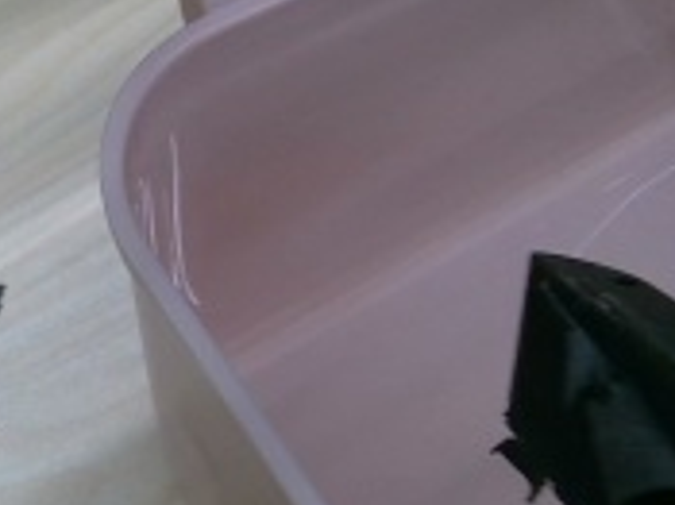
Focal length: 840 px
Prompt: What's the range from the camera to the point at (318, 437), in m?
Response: 0.212 m

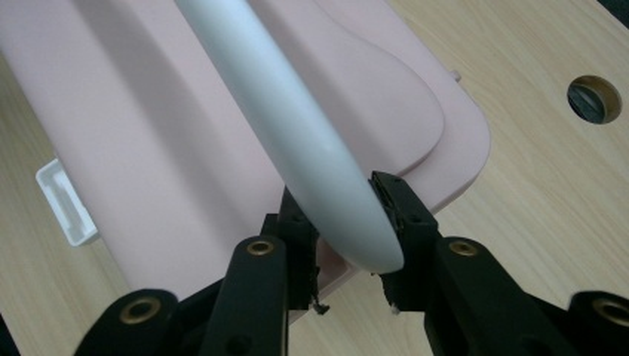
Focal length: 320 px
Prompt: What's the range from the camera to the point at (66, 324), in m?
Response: 0.246 m

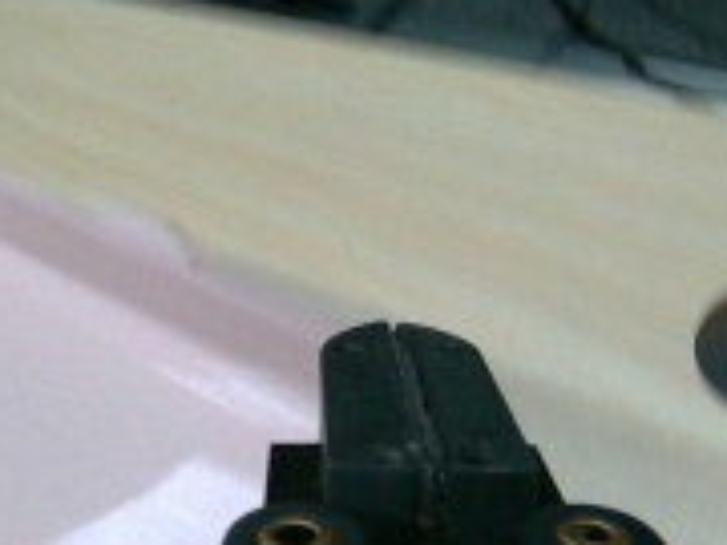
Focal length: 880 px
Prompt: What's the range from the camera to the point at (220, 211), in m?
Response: 0.347 m

